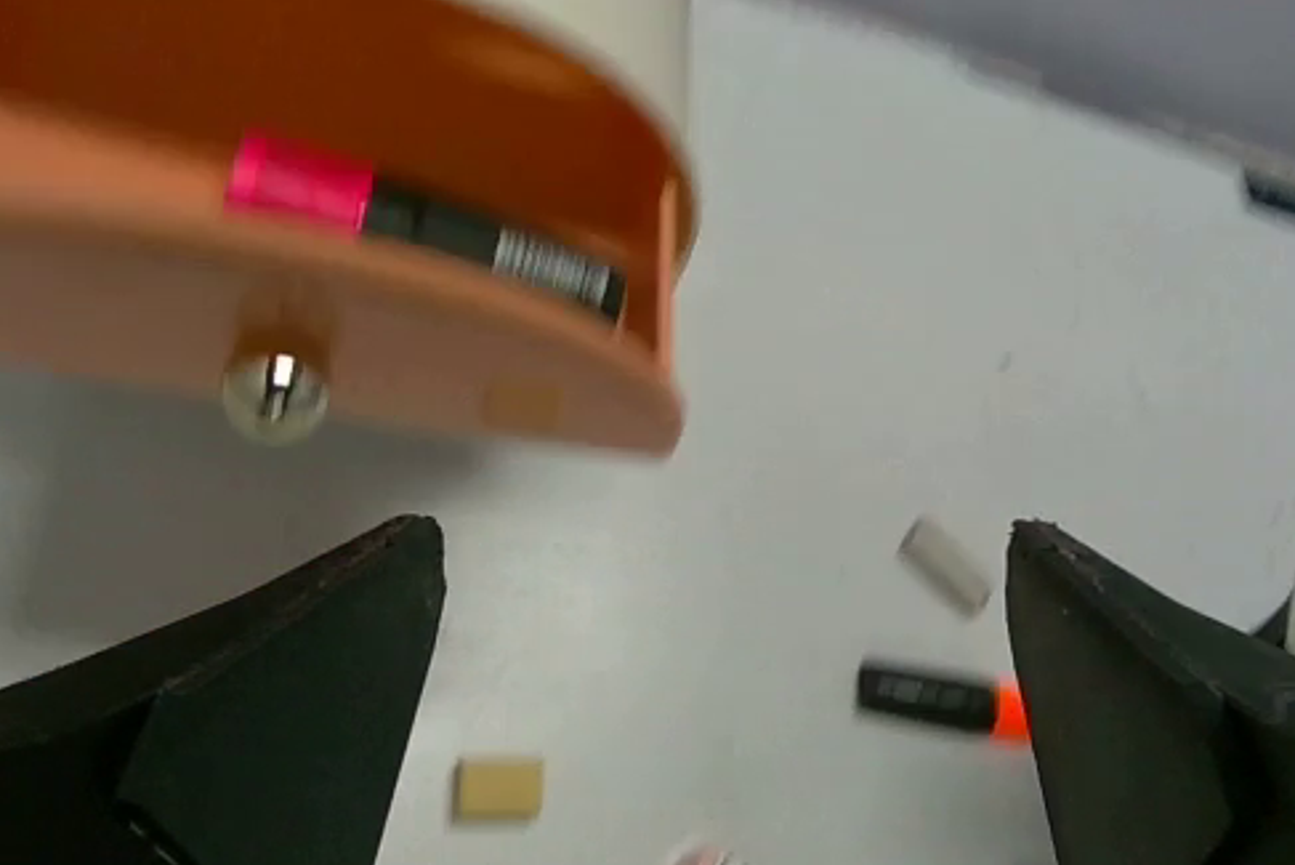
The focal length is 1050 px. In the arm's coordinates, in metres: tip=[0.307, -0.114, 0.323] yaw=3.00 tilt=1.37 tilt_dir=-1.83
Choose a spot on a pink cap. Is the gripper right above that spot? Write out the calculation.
Pink cap: at (293, 182)
Where the gripper would land: (357, 781)
Gap right in the picture ≈ -0.067 m
Gap up in the picture ≈ 0.121 m
Picture right, in the arm's axes = (cos(yaw), sin(yaw)) = (cos(3.00), sin(3.00)) = (-0.990, 0.141)
Picture up, in the arm's axes = (-sin(yaw), cos(yaw)) = (-0.141, -0.990)
Move = gap right · picture right + gap up · picture up = -0.067 · (-0.990, 0.141) + 0.121 · (-0.141, -0.990) = (0.049, -0.129) m
New position = tip + move = (0.307, -0.114) + (0.049, -0.129) = (0.356, -0.243) m
Length of the move = √(0.049² + (-0.129)²) = 0.138 m
Lined up (within 0.02 m)? 0.138 ≥ 0.02, so no
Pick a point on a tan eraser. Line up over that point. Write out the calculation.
Tan eraser: at (495, 786)
Where the gripper would land: (357, 781)
Gap right in the picture ≈ 0.050 m
Gap up in the picture ≈ 0.001 m
Picture right, in the arm's axes = (cos(yaw), sin(yaw)) = (cos(3.00), sin(3.00)) = (-0.990, 0.141)
Picture up, in the arm's axes = (-sin(yaw), cos(yaw)) = (-0.141, -0.990)
Move = gap right · picture right + gap up · picture up = 0.050 · (-0.990, 0.141) + 0.001 · (-0.141, -0.990) = (-0.050, 0.006) m
New position = tip + move = (0.307, -0.114) + (-0.050, 0.006) = (0.257, -0.108) m
Length of the move = √((-0.050)² + 0.006²) = 0.050 m
Lined up to begin with (within 0.02 m)? 0.050 ≥ 0.02, so no
